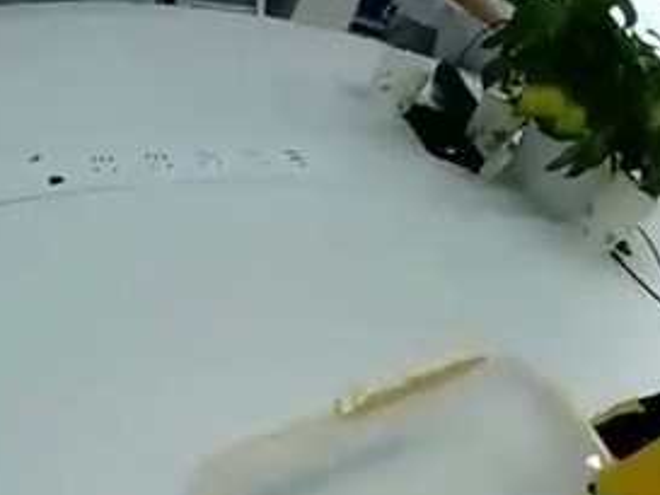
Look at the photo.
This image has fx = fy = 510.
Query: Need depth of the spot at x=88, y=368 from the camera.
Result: 21.3 cm
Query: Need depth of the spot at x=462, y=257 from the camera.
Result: 42.8 cm
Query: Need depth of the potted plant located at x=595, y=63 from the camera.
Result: 49.5 cm
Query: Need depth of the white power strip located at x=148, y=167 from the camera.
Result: 36.1 cm
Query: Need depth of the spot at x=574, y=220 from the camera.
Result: 60.5 cm
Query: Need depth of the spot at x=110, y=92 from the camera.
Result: 44.7 cm
